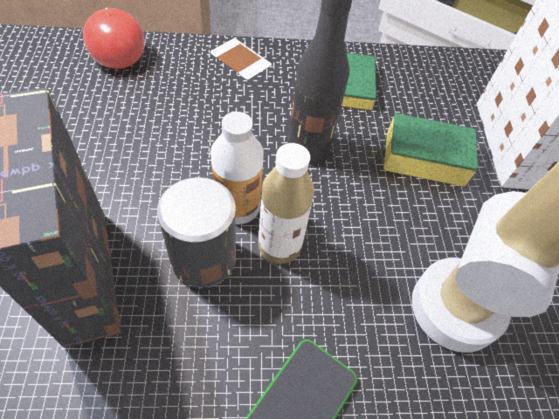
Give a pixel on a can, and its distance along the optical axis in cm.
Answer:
[199, 230], 42.5 cm

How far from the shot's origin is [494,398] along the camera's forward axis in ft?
1.53

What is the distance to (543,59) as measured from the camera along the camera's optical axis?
54.6 centimetres

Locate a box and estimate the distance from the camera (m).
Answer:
(555, 86), 0.518 m

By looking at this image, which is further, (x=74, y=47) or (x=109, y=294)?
(x=74, y=47)

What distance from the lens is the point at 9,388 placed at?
441 mm

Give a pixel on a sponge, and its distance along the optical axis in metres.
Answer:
(431, 149), 0.598 metres

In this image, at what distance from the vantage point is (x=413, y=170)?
612 mm

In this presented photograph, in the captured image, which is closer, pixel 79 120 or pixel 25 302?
pixel 25 302

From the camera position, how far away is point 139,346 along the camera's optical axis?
471 millimetres

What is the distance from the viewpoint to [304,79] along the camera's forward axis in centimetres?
51.3

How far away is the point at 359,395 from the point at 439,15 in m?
1.31

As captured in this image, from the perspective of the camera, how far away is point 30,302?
37.1 centimetres

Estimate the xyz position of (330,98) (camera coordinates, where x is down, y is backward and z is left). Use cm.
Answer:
(-12.7, -52.3, -5.8)

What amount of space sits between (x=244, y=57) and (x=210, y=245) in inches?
16.02

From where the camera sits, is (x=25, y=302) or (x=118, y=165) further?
(x=118, y=165)

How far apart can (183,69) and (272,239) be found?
357mm

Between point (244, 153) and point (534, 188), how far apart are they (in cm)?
26.4

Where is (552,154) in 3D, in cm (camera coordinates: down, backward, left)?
(-6.8, -56.5, -33.9)

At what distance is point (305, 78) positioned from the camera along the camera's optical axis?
20.10 inches
